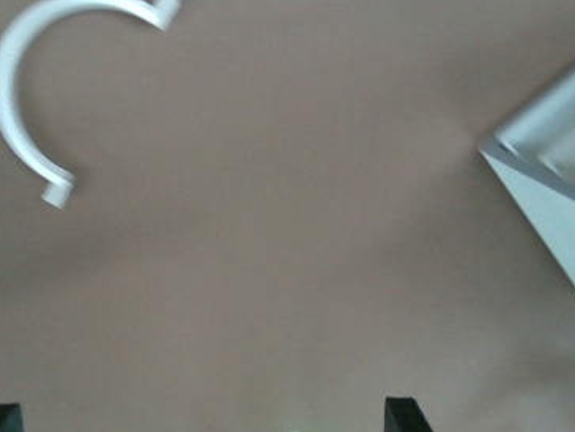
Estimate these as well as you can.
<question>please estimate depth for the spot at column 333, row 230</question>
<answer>Approximately 58.5 cm.</answer>
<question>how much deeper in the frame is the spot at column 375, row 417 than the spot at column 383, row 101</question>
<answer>By about 14.2 cm.</answer>
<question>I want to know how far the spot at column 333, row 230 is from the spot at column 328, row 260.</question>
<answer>Roughly 3.2 cm.</answer>
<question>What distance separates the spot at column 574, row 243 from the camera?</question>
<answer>I'd estimate 54.5 cm.</answer>
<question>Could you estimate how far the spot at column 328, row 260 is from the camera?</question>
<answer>The spot at column 328, row 260 sits about 59.7 cm away.</answer>
